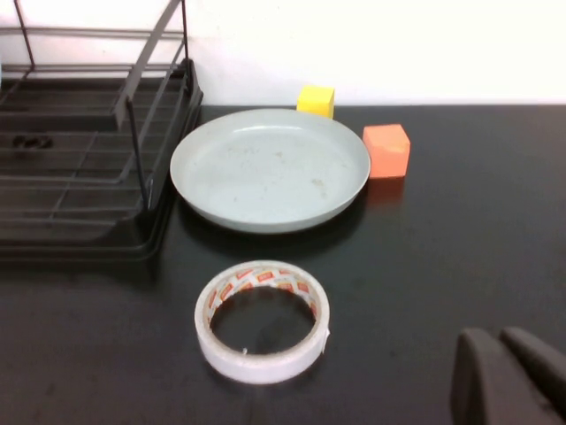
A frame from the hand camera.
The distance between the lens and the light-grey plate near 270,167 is 53.3 cm.
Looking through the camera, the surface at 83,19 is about 63.1 cm away.
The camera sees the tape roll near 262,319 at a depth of 39.0 cm.
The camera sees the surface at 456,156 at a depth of 55.8 cm.
